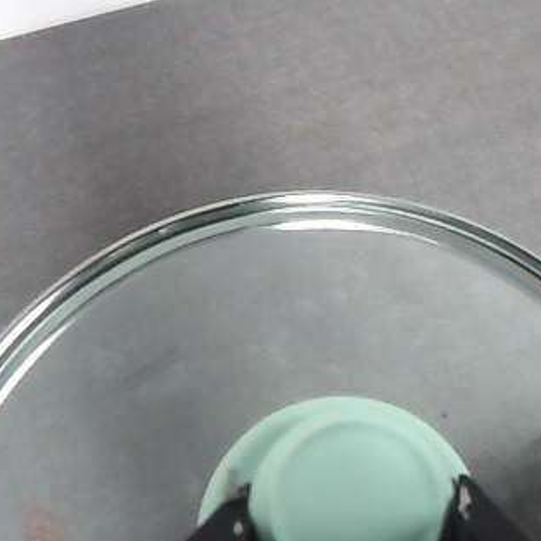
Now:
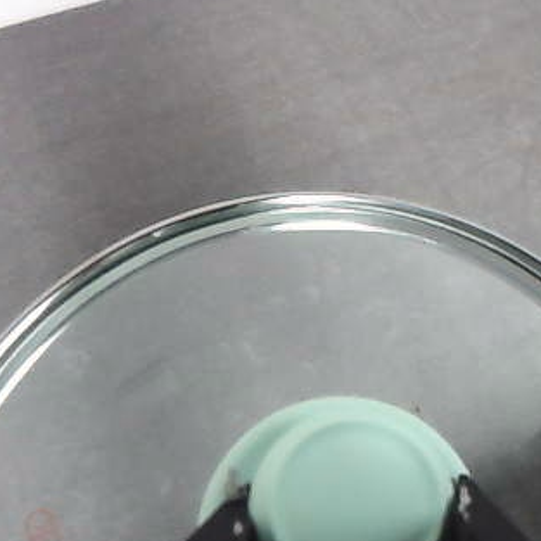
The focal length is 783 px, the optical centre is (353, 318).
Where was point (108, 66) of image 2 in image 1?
[141, 70]
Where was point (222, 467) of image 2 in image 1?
moved
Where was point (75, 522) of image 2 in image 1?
moved
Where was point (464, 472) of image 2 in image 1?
on the gripper
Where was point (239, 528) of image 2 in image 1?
on the gripper
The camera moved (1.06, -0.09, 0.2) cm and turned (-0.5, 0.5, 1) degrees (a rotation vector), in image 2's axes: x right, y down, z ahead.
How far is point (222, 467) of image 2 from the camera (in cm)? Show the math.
In image 1: it moved, so can't triangulate
Depth by eye ≈ 13.2 cm
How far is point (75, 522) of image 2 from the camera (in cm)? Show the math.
In image 1: it moved, so can't triangulate
Depth by eye ≈ 14.9 cm
